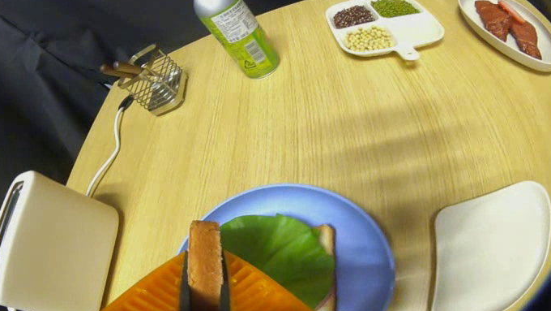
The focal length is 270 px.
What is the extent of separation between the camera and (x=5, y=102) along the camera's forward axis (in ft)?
1.835

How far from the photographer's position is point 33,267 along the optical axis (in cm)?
18.0

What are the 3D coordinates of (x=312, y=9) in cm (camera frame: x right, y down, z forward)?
(9.0, -31.6, 44.0)

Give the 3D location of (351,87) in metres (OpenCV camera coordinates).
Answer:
(0.097, -0.093, 0.311)

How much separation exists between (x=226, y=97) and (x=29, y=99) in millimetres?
863

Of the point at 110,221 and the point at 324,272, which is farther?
the point at 110,221

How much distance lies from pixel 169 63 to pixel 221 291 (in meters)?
0.459

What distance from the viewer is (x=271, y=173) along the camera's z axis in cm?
29.5

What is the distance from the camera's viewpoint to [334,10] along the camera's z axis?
0.380 meters

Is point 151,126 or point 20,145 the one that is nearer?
point 151,126

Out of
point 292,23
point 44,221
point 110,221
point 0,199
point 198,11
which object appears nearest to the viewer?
point 44,221

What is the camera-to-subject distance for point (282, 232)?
22.0cm

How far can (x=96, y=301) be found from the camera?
0.814 ft

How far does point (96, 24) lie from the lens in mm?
629

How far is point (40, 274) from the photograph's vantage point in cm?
18.5

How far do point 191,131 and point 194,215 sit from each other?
15.8 cm

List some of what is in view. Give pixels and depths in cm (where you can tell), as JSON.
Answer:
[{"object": "blue plate", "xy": [369, 244], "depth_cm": 19.1}, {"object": "white tray", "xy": [490, 256]}, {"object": "toaster", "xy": [53, 244], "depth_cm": 21.6}, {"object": "desk", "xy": [328, 121], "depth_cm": 30.1}, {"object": "leafy greens", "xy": [283, 248], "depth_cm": 20.9}]

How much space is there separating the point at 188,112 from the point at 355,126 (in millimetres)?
277
